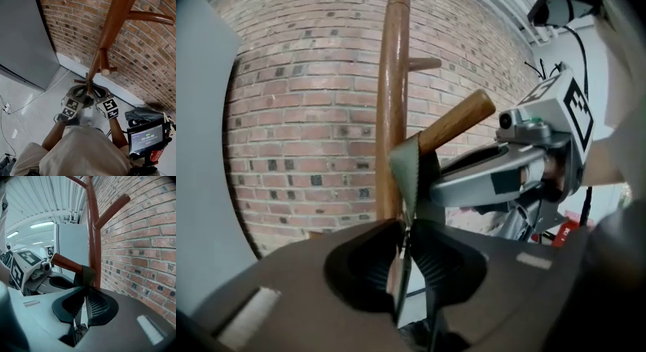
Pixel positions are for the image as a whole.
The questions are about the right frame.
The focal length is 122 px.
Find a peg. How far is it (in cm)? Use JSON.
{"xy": [458, 121], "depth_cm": 7.0}
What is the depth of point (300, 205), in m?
0.376
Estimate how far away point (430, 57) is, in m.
0.442
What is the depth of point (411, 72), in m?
0.431
